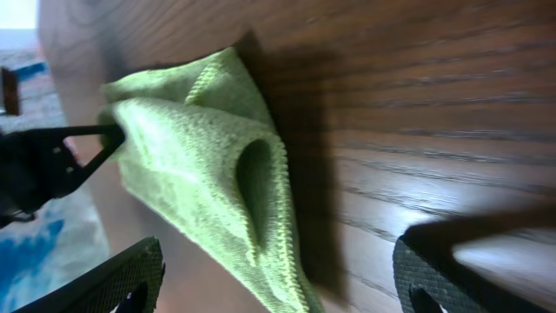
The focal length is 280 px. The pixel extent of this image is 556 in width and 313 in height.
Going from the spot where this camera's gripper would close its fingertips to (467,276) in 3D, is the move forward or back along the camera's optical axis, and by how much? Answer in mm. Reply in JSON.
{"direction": "back", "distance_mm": 30}

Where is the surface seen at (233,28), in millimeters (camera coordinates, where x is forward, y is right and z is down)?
(127, -19, -58)

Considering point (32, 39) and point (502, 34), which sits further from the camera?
point (32, 39)

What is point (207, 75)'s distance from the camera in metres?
0.136

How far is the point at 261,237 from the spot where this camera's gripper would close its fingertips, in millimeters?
30

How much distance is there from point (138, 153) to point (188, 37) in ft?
0.473

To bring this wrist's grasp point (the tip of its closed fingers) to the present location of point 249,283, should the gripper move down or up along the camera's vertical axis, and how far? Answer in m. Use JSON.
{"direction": "down", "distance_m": 0.035}

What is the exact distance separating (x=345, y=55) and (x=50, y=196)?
11.49 inches

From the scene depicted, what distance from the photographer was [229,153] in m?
0.107

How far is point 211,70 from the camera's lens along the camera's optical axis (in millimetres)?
133

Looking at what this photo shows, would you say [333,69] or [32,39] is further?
[32,39]

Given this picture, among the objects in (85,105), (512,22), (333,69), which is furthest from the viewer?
(85,105)

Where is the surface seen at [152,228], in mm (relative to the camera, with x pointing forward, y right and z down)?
(357, -156, 93)

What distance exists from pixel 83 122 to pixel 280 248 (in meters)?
0.533

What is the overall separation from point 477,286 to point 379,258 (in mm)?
44

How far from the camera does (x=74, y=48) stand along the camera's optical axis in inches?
15.49

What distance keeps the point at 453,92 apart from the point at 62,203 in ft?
4.126

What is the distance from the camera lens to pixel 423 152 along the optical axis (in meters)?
0.081

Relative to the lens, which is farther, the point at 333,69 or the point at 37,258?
the point at 37,258

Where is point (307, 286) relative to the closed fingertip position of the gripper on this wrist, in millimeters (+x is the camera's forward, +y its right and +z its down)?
(27, 14, 22)

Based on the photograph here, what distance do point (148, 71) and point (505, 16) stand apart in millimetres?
203

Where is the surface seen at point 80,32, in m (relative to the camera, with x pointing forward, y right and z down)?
(0.343, -0.240, -0.151)

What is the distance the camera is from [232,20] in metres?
0.126

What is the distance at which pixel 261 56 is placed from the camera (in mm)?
120

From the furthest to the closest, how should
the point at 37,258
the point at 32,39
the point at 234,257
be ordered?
1. the point at 37,258
2. the point at 32,39
3. the point at 234,257

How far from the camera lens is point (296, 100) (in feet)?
0.366

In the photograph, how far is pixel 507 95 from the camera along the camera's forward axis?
64 millimetres
